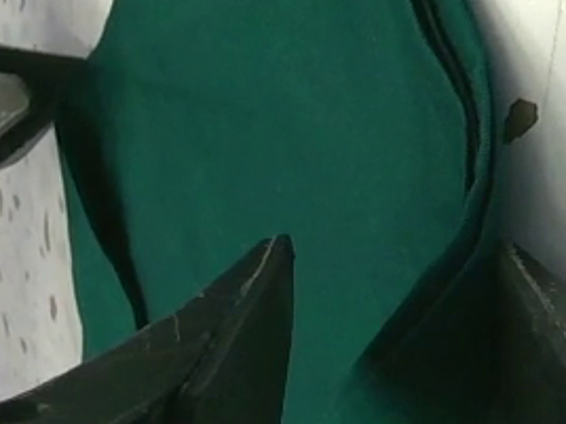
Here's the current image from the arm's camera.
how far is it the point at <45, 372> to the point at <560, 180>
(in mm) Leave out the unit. 455
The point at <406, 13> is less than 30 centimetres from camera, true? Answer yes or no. yes
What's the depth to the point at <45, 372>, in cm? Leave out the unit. 53.6
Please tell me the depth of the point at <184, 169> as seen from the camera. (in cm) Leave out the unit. 27.5
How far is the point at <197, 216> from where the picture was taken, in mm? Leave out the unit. 271
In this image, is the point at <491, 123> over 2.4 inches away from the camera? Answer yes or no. yes
